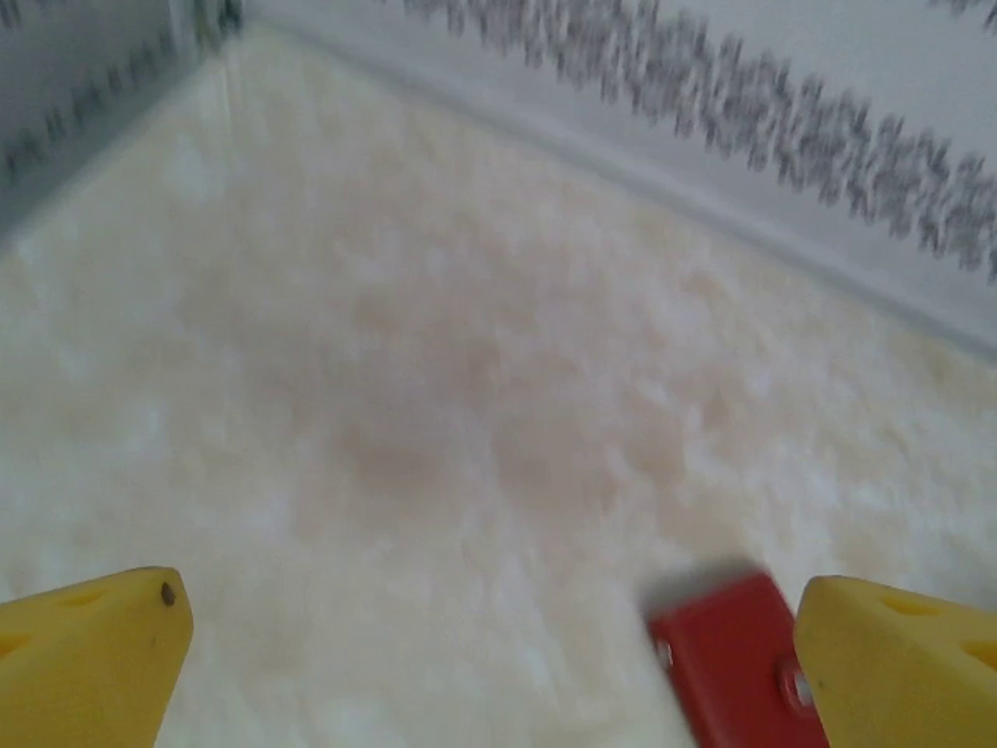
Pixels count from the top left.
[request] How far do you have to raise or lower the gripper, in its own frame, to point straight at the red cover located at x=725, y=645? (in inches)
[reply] down by 6
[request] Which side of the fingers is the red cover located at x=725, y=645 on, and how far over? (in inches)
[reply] right by 4
